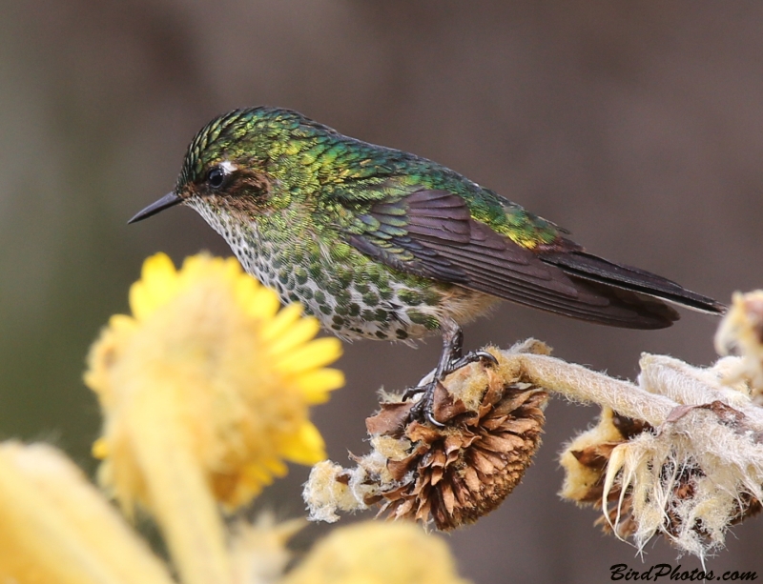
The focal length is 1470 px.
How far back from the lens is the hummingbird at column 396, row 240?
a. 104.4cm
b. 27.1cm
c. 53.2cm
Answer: b.
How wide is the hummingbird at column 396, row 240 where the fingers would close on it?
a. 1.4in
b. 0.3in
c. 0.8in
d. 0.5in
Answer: a.
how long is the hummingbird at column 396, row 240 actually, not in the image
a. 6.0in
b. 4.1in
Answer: b.
